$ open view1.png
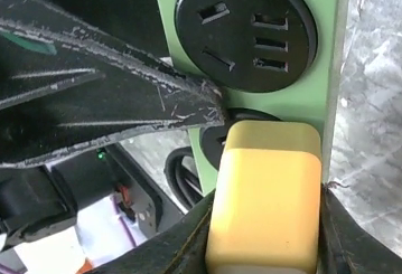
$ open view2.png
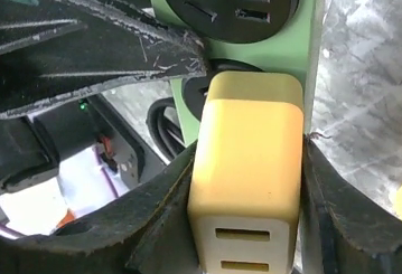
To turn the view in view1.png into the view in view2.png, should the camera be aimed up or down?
down
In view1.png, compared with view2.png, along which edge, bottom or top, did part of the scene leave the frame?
bottom
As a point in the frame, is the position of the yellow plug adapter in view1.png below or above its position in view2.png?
below
